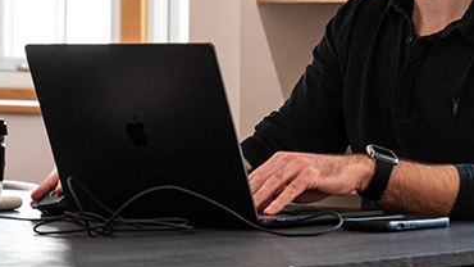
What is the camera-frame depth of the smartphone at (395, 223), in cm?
207.8
